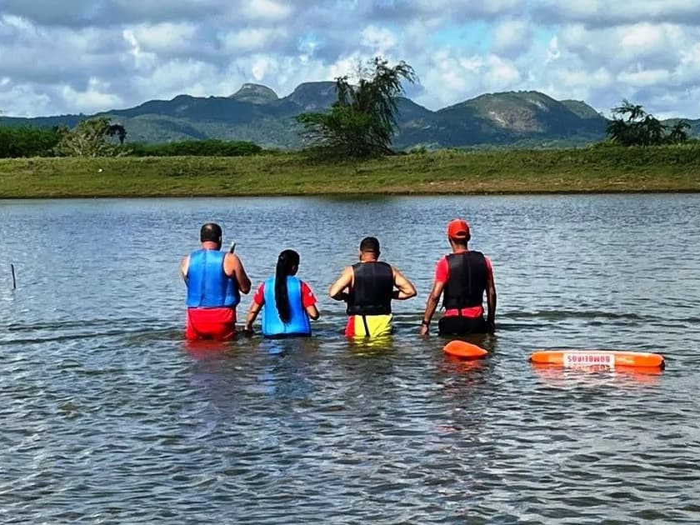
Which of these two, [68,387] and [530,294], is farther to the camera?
[530,294]

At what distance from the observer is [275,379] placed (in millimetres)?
17802

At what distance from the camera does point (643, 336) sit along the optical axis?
21.4 metres

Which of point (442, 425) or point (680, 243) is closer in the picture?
point (442, 425)

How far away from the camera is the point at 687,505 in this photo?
11.1 m

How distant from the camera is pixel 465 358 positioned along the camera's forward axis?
19101mm

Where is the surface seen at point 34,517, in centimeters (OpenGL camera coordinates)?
(-303, -246, -1138)

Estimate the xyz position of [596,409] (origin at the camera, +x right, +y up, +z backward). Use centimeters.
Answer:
(321, -192, -1515)

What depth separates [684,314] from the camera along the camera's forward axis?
24.1 m

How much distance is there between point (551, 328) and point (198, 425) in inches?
378

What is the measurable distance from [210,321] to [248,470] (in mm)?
8733

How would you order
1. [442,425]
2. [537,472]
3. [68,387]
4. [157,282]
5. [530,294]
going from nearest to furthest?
1. [537,472]
2. [442,425]
3. [68,387]
4. [530,294]
5. [157,282]

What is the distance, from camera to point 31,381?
60.8 ft

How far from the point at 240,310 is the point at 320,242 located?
64.9 ft

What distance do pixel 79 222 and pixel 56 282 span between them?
1270 inches

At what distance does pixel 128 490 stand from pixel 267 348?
334 inches

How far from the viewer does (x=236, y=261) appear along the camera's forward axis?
68.7 feet

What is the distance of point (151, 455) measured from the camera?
13464mm

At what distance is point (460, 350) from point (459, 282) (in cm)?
167

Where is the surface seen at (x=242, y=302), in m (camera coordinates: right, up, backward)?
(-2.57, -0.95, -28.25)

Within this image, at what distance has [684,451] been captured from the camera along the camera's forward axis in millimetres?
12969

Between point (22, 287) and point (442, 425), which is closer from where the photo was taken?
point (442, 425)

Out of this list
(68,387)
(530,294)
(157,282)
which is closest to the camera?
(68,387)
